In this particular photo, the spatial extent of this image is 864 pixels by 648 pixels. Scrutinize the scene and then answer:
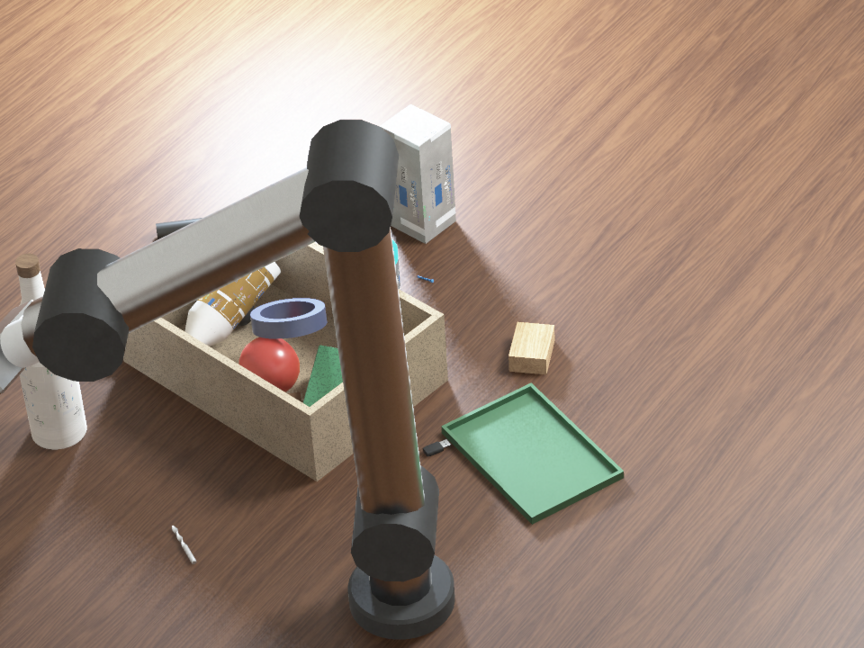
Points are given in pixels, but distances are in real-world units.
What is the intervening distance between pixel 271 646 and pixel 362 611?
12.3cm

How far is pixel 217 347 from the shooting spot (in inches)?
152.67

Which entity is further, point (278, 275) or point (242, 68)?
point (242, 68)

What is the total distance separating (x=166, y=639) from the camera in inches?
136.45

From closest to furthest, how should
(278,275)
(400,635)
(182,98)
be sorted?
(400,635) → (278,275) → (182,98)

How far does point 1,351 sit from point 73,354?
0.478 ft

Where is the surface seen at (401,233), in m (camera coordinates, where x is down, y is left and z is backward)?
(-0.133, 0.044, -4.055)

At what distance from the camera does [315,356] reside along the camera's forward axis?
3853 mm

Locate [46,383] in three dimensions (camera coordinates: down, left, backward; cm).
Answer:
(8.0, 51.2, -366.2)

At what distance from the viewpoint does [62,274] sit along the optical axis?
3057 millimetres

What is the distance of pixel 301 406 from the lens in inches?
141.86

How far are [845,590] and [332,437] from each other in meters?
0.70

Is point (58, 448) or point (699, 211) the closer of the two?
point (58, 448)

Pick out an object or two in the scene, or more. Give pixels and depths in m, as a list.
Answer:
- bottle [228,306]: 3.818 m

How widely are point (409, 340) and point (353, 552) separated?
42.6 centimetres

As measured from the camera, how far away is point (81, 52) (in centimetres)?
444.7

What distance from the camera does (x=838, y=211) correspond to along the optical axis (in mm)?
4043

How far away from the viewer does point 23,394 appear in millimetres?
3705
